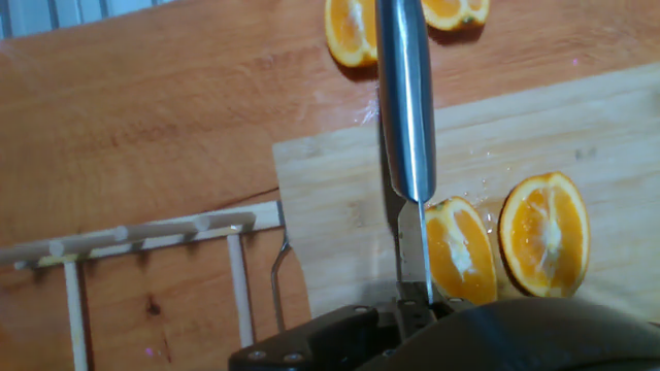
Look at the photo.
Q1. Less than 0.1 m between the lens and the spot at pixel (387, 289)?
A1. no

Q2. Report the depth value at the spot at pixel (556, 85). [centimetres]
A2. 33 cm

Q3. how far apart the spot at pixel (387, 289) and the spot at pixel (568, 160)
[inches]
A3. 6 in

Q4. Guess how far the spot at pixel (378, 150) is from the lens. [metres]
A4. 0.34 m

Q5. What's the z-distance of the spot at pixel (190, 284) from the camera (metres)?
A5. 0.37 m

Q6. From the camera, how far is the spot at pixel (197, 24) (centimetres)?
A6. 38 cm

